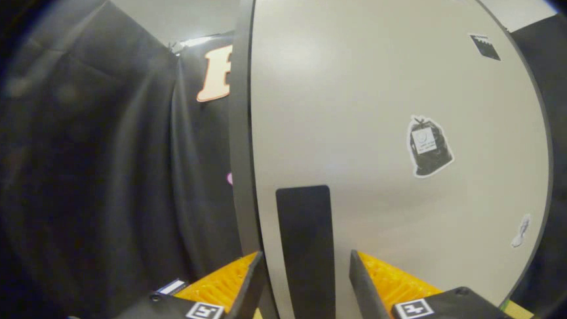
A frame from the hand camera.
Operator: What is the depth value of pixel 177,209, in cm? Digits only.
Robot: 85.6
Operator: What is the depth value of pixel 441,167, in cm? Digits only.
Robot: 13.6
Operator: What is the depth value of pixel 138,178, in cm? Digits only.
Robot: 69.9
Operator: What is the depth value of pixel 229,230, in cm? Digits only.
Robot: 79.7
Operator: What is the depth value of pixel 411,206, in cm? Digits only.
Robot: 13.7
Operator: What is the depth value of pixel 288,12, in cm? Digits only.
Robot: 16.3
